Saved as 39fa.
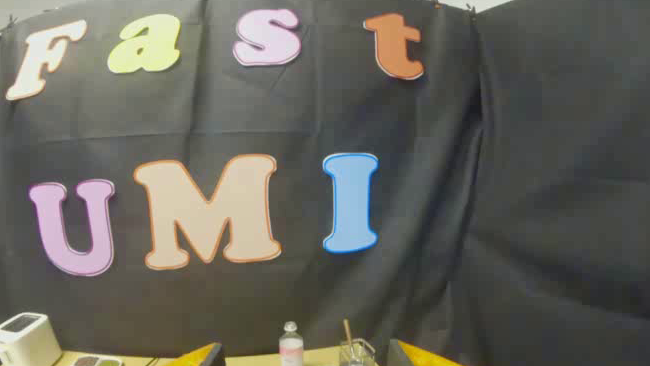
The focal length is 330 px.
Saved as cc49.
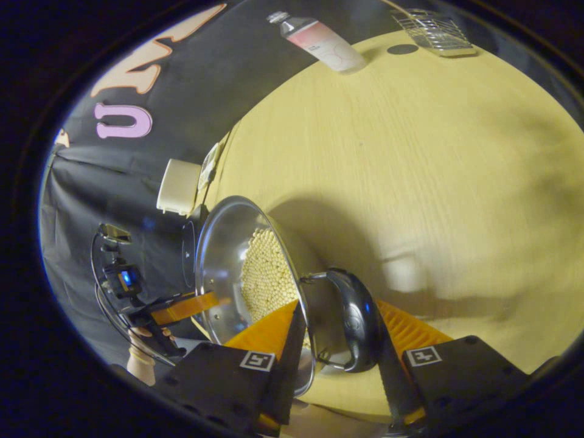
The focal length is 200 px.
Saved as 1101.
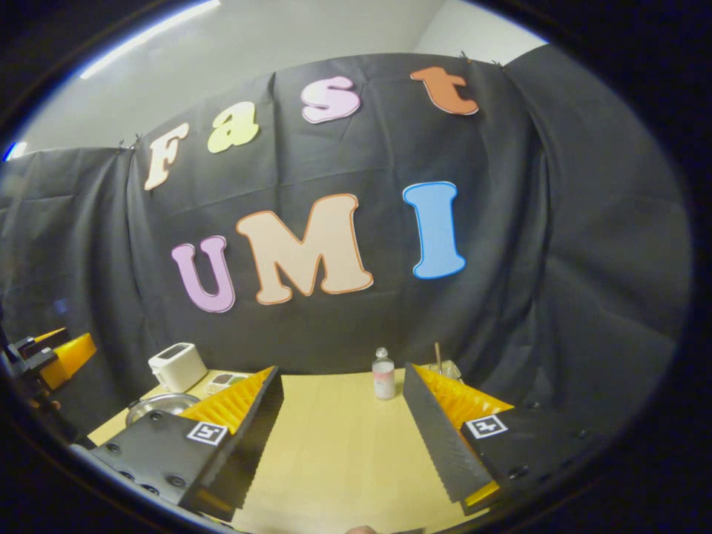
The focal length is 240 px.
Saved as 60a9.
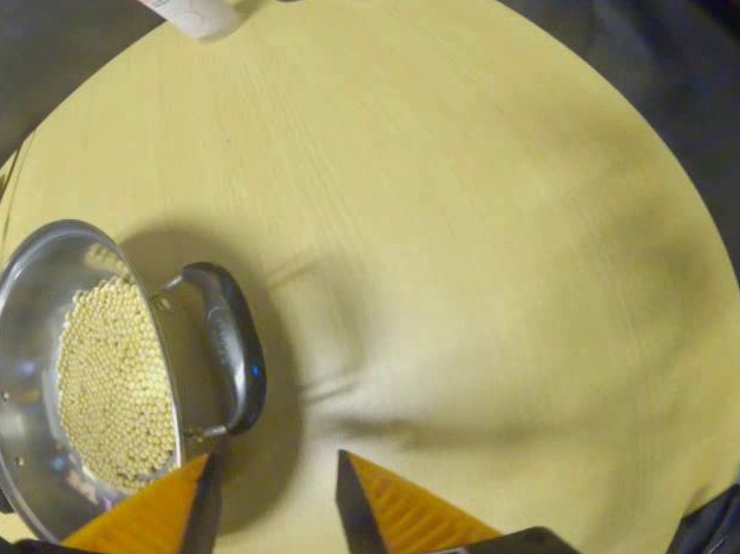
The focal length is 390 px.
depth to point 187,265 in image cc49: 496 millimetres
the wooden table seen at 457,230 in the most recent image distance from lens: 194 millimetres
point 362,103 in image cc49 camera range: 195 millimetres
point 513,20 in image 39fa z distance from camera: 773 millimetres
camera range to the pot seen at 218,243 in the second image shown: 299 millimetres
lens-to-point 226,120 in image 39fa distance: 783 millimetres
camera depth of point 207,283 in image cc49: 307 millimetres
